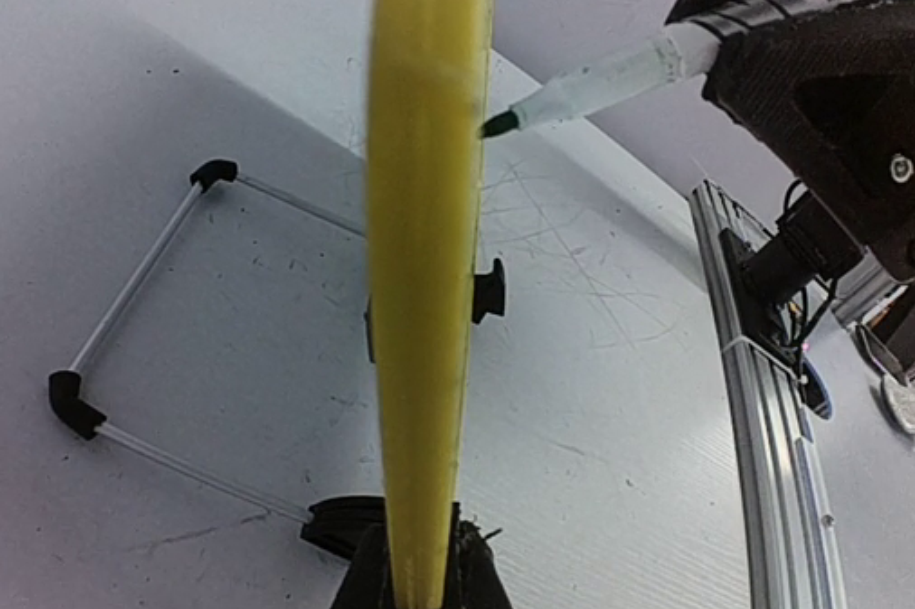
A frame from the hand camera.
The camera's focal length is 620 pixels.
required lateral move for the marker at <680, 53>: right
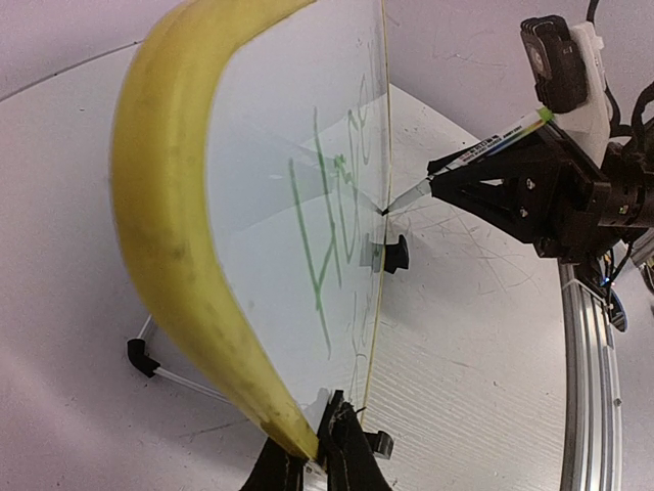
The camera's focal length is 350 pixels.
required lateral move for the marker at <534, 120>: right
